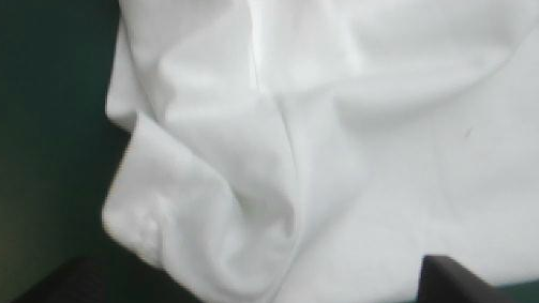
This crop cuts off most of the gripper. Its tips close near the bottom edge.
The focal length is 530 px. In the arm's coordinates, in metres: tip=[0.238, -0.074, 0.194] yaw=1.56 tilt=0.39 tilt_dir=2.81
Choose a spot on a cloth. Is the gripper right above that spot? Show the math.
Cloth: at (352, 100)
Going straight down, the gripper lands at: (239, 241)
Offset right in the image ≈ 0.052 m
Offset up in the image ≈ 0.054 m
Image right, in the arm's axes = (cos(yaw), sin(yaw)) = (cos(1.56), sin(1.56)) = (0.011, 1.000)
Image up, in the arm's axes = (-sin(yaw), cos(yaw)) = (-1.000, 0.011)
Move = offset right * image right + offset up * image up = 0.052 * (0.011, 1.000) + 0.054 * (-1.000, 0.011) = (-0.053, 0.053) m
Target = tip + move = (0.238, -0.074) + (-0.053, 0.053) = (0.185, -0.021) m
Distance to move = sqrt((-0.053)^2 + 0.053^2) = 0.075 m
Lined up (within 0.02 m)? 0.075 >= 0.02, so no
